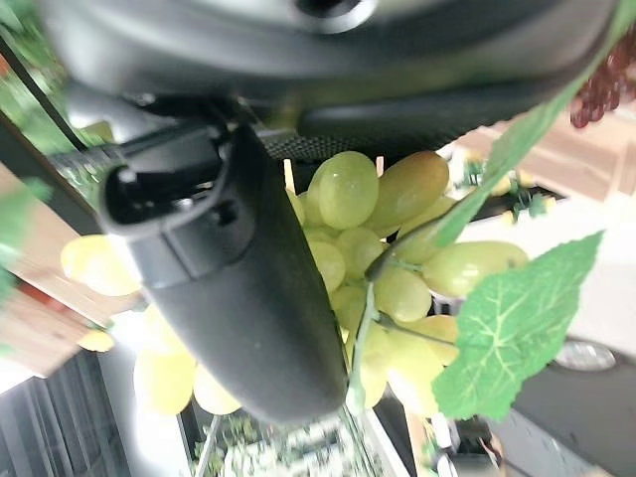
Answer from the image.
What depth does the camera see the surface at <408, 343> at?
0.108 m.
What depth does the camera see the surface at <241, 393> at?
0.070 m.
What depth does the camera see the surface at <415, 222> at?
0.115 m.
What depth does the camera see the surface at <513, 374> at?
0.107 m.
What depth does the camera see the surface at <313, 133> at?
0.061 m.
What depth does the camera see the surface at <357, 170> at?
0.097 m.
Would the surface at <367, 253> be more than 0.2 m from the camera in this shot?
No.
